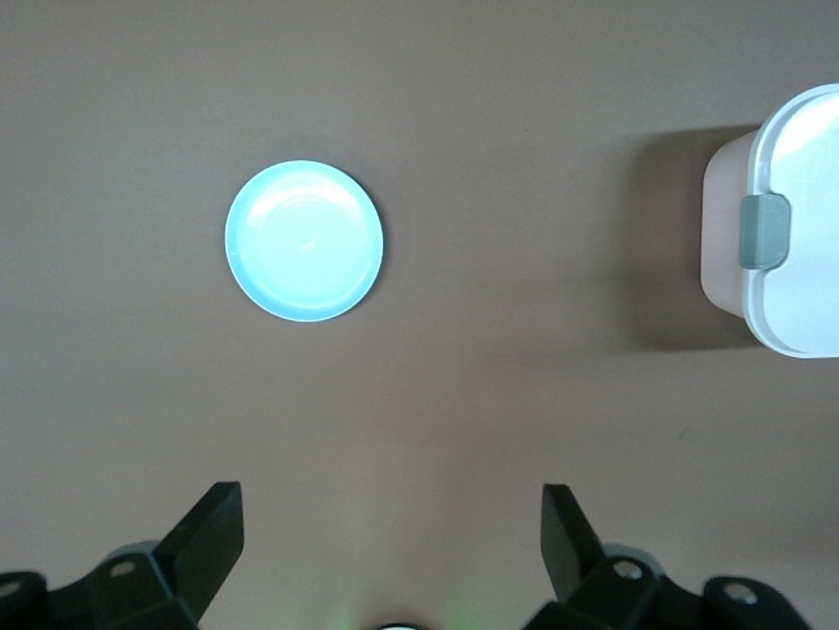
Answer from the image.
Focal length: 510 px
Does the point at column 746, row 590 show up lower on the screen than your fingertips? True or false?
True.
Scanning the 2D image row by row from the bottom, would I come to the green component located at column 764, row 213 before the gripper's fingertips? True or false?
False.
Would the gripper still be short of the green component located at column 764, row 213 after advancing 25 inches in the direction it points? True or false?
False.
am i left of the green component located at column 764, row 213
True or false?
True.
